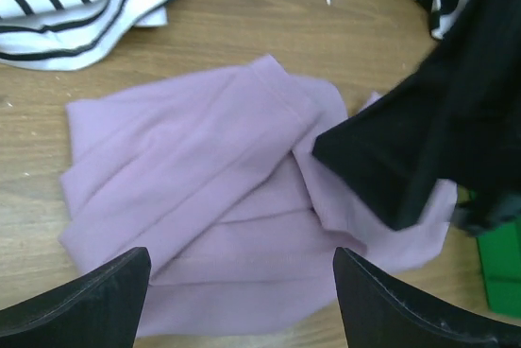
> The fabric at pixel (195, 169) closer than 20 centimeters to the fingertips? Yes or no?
Yes
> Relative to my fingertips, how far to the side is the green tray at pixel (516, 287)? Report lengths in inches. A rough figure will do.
right by 9
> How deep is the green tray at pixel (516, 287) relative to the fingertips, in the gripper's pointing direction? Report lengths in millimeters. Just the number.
76
